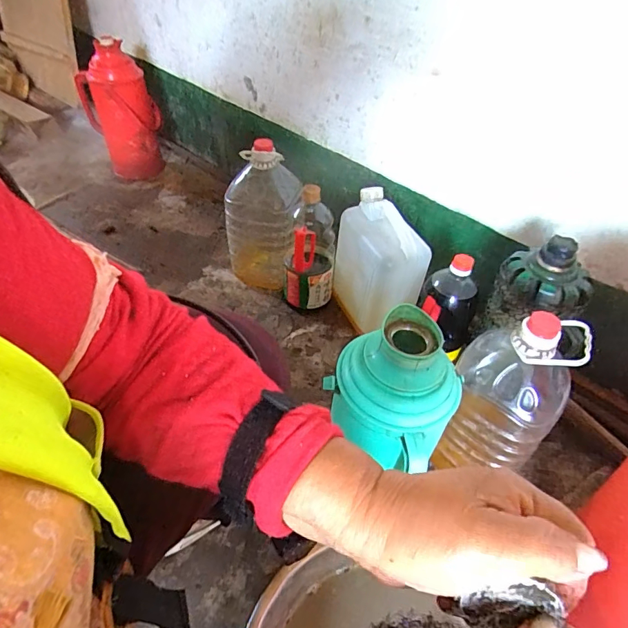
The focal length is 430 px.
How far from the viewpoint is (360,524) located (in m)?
0.213

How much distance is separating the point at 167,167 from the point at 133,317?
1.321 meters

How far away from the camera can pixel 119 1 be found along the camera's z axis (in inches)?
50.04

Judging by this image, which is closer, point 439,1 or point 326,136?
point 439,1

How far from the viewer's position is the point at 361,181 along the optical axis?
106.1cm

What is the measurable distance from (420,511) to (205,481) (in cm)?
12.8

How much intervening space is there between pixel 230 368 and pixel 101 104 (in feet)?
4.144

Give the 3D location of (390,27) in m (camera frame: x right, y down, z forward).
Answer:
(0.145, -0.540, 0.815)

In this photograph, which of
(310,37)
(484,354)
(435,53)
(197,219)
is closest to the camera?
(484,354)

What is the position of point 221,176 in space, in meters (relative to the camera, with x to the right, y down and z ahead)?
(-0.308, -0.460, 1.447)

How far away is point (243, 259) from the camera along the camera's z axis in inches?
40.53

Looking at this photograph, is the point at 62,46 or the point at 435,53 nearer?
the point at 435,53

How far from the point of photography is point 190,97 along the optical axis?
1.304 m

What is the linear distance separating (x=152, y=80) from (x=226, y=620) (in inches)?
57.97

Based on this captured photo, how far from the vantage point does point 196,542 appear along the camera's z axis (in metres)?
0.659

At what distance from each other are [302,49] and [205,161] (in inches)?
23.86

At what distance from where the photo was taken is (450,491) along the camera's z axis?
0.207 m

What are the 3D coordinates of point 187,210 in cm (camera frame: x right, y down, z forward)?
(-36.7, -29.9, 125.6)

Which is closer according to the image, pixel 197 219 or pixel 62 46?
pixel 197 219

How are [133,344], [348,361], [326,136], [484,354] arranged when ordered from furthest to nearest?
[326,136]
[484,354]
[348,361]
[133,344]

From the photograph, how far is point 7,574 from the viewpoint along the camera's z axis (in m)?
0.134

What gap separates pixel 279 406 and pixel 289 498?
5.1 centimetres

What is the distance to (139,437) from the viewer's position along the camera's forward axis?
0.264 m
